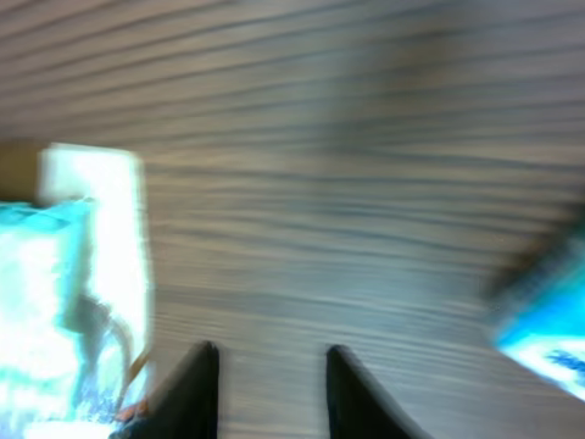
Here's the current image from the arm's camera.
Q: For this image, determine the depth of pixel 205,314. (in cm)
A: 20.6
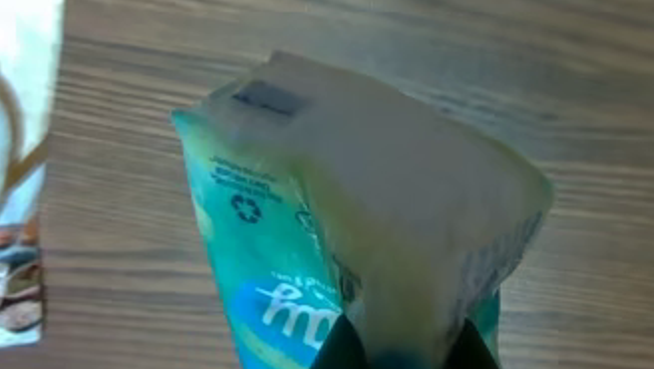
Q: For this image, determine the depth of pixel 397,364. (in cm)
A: 7.6
